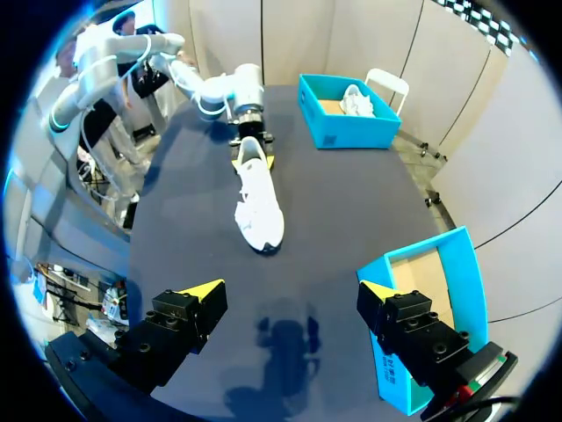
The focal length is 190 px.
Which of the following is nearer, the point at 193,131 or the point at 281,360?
the point at 281,360

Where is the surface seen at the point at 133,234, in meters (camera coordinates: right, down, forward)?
(-0.500, 0.056, 0.420)

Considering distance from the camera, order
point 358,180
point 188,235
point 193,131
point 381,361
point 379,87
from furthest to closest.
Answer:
point 379,87 → point 193,131 → point 358,180 → point 188,235 → point 381,361

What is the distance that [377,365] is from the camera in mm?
297

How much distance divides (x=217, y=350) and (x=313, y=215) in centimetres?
41.4

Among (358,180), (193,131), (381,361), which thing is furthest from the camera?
(193,131)

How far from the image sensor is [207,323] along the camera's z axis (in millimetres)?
82

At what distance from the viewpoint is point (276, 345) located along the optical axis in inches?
13.02

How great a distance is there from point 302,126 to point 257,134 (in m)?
0.24

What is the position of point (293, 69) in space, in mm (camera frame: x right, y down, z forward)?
(9, -1485, 1432)

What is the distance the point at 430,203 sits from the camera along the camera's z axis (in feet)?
4.72

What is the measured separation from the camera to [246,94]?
0.46 meters

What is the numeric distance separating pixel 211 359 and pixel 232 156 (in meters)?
0.53

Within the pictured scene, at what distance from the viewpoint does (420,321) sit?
62 mm

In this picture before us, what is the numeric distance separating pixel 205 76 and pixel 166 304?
7.481 ft

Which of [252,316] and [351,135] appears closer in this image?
[252,316]

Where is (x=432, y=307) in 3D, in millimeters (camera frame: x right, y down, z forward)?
(393, 256, 363)

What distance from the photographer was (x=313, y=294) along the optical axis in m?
0.39

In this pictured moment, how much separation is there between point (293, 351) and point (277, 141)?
0.62 meters

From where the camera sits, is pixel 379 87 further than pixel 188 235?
Yes

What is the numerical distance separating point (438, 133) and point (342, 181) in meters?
2.17

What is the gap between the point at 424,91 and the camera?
1.28 m

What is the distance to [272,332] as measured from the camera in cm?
34.5
